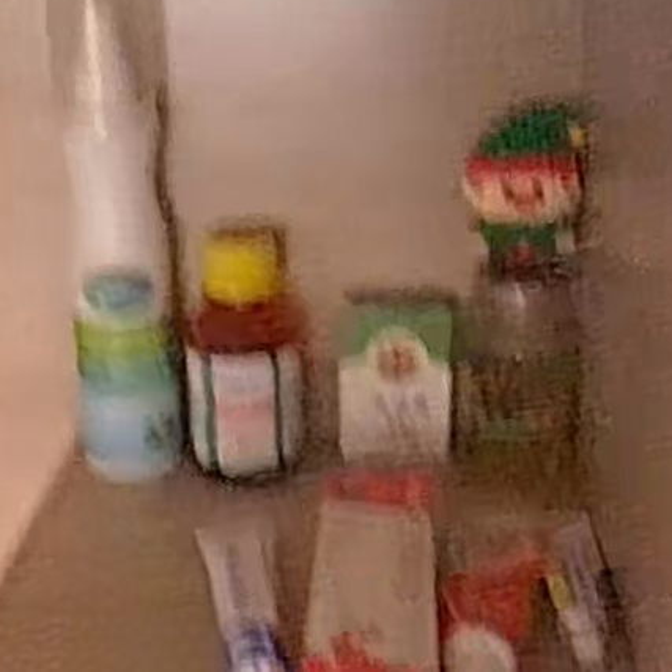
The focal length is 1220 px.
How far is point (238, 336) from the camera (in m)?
0.491
